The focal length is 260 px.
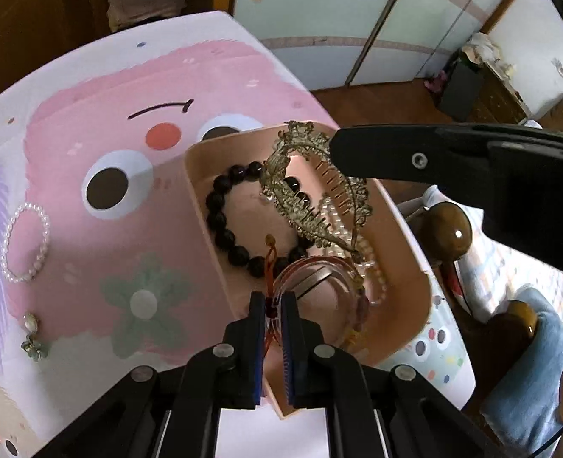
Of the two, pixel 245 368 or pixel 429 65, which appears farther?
pixel 429 65

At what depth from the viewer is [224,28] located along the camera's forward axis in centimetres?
30.7

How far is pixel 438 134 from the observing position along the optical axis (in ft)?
0.215

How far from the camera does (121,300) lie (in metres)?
0.157

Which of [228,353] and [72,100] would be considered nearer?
[228,353]

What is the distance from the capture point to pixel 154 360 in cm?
14.8

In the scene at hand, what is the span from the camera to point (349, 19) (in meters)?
0.832

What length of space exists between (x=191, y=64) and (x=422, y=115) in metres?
1.712

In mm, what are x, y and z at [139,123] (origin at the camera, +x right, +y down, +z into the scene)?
(-137, -104, 213)

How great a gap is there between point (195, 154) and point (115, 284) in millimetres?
110

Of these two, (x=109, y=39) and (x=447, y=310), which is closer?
(x=447, y=310)

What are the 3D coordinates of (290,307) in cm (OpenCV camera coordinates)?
(0.4, 3.4, 10.9)

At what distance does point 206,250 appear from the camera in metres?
0.185

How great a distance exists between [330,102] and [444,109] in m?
1.076

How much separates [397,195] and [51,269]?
1260 millimetres

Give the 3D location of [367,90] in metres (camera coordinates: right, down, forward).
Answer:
(0.539, -0.849, 1.391)

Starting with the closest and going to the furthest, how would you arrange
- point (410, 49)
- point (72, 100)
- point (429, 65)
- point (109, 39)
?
point (72, 100), point (109, 39), point (410, 49), point (429, 65)

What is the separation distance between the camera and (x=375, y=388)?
0.067 metres

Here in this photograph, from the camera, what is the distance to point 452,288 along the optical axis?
475 millimetres

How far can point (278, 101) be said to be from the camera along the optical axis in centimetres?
26.0

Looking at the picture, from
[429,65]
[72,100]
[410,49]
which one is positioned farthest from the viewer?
[429,65]

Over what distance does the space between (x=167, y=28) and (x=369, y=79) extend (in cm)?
141.2

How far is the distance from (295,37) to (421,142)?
3.463 feet
